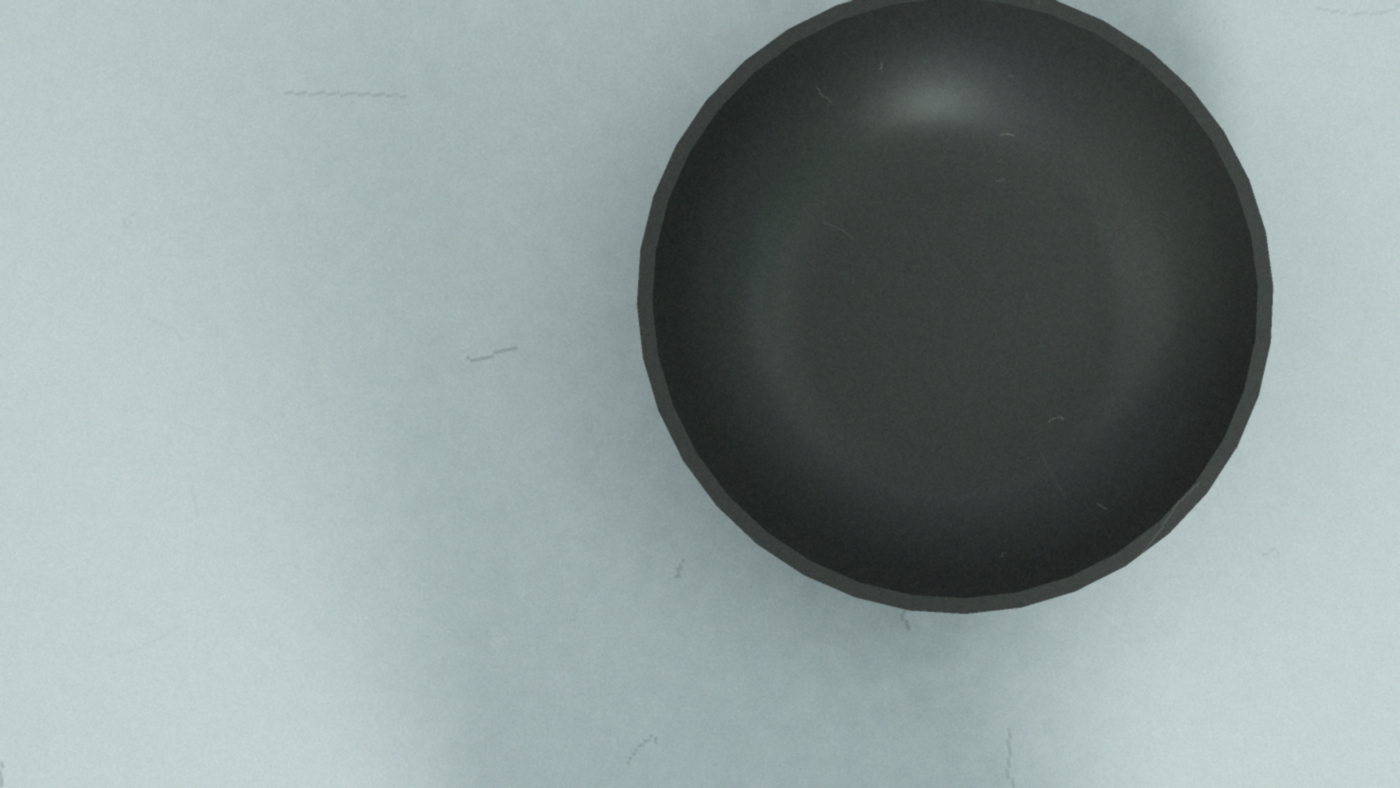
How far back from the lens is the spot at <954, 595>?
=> roughly 24.3 inches
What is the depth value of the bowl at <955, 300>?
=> roughly 25.5 inches
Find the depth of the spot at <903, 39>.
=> roughly 25.1 inches
